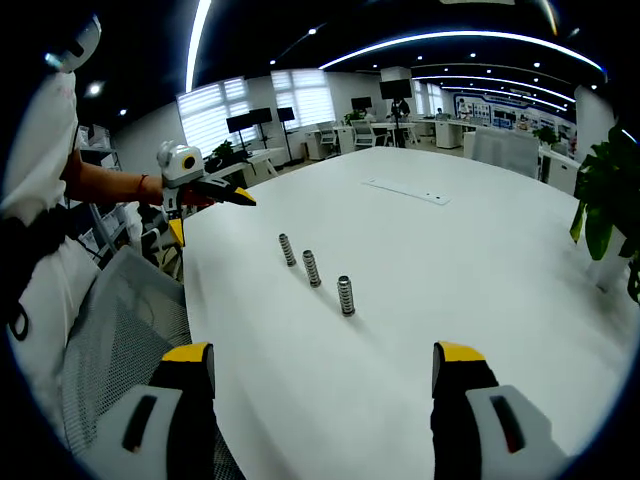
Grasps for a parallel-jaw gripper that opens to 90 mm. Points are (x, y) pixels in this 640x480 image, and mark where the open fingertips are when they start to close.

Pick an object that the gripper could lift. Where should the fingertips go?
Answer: [[327, 297], [365, 296]]

